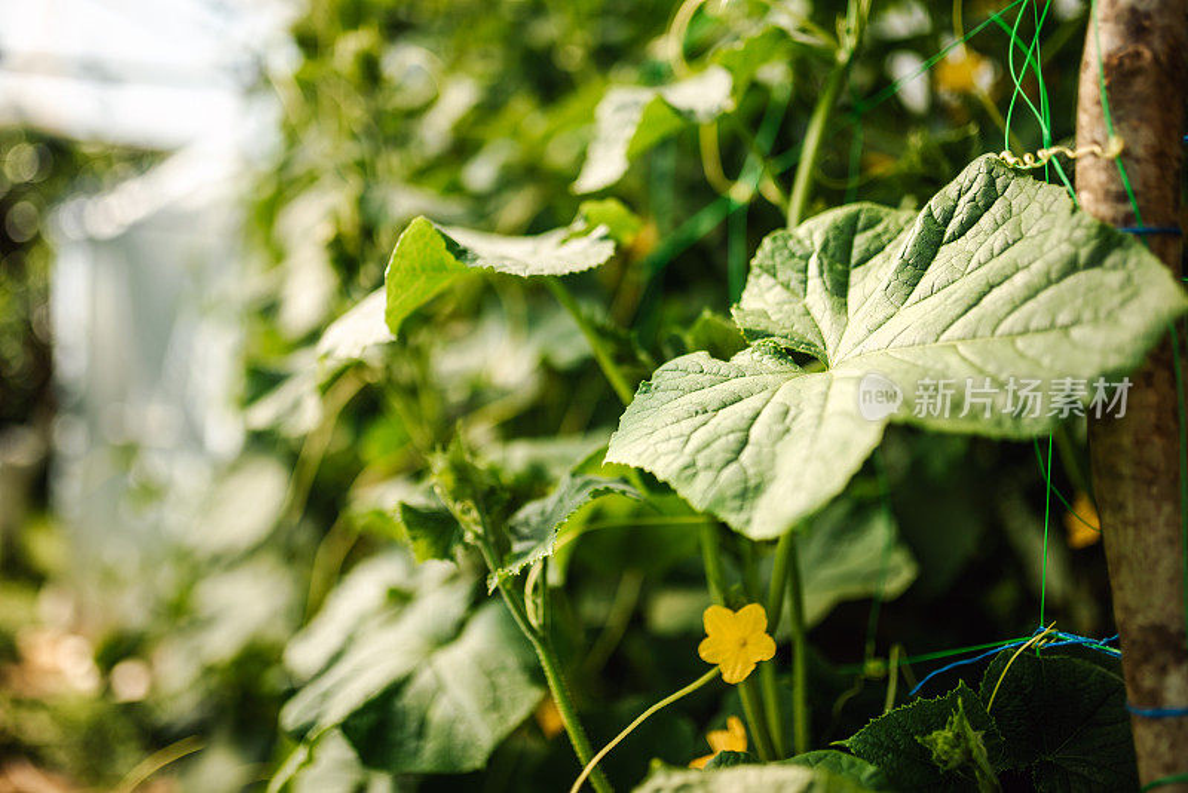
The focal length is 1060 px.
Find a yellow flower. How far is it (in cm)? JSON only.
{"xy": [735, 640], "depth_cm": 51.5}
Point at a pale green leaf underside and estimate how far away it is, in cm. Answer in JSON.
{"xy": [478, 253], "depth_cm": 55.5}
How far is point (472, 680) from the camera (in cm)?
64.7
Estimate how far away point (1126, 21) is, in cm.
45.0
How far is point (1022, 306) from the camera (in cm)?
41.6
